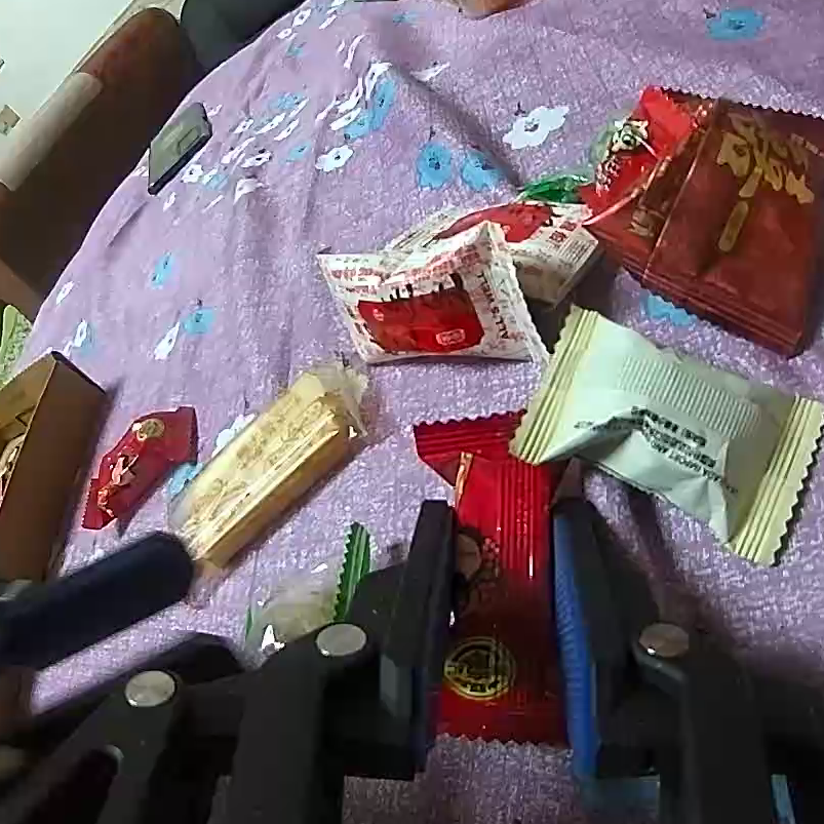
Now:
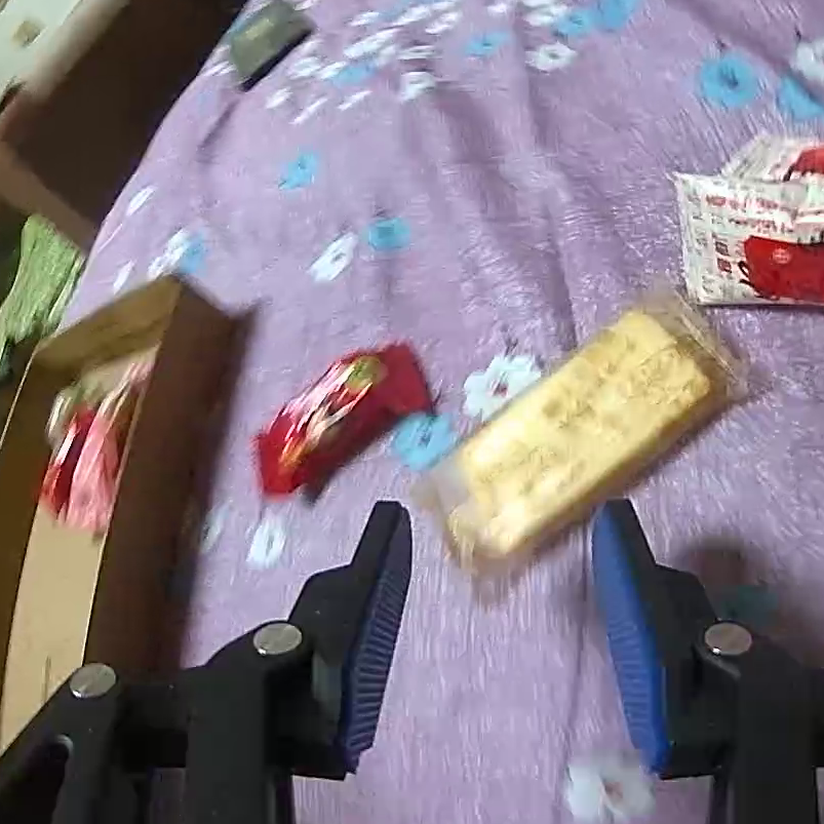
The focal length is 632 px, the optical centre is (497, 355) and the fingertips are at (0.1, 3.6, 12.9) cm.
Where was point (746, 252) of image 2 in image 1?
[362, 315]
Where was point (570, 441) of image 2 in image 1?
[245, 478]
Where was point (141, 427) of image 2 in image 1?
[13, 479]
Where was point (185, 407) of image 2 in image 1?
[54, 465]
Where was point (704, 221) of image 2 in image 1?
[337, 291]
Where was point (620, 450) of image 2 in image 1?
[273, 484]
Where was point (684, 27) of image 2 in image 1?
[418, 120]
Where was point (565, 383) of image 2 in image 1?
[253, 433]
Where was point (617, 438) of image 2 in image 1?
[272, 474]
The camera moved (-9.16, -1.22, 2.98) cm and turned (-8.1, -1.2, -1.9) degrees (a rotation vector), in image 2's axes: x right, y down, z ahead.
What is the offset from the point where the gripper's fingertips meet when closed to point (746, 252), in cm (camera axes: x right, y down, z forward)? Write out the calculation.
Match in image 1: (362, 315)
Lens distortion: significant, but it mostly cancels in the depth
Without the rotation = (362, 315) rotated by (8.1, 1.2, 1.9) degrees = (376, 220)
Disparity in x = 376 - 746 = -370 px
Pixels from centre = 376 - 497 = -121 px
Depth = (focal length * move right - pixels from centre * move ahead) / disparity = (632 * (-9.16) - (-121) * 2.98) / (-370) = (-5789.12 - (-360.58)) / (-370) = -5428.54 / (-370) = 14.7 cm
Right of the camera: about 6.2 cm
Down from the camera: about -2.6 cm
Offset = (right, down, depth) - fingertips = (6.2, -2.6, 14.7) - (0.1, 3.6, 12.9) = (6.1, -6.2, 1.8) cm
If I closed now, would that point be between the fingertips? no
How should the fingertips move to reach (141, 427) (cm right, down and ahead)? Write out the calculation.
Match in image 1: (13, 479)
Lens distortion: too large to triangulate
Depth by eye: about 22.2 cm
Right of the camera: about -14.2 cm
Down from the camera: about 2.9 cm
Offset = (right, down, depth) - fingertips = (-14.2, 2.9, 22.2) - (0.1, 3.6, 12.9) = (-14.3, -0.7, 9.3) cm
If I closed now, would that point be between the fingertips? no
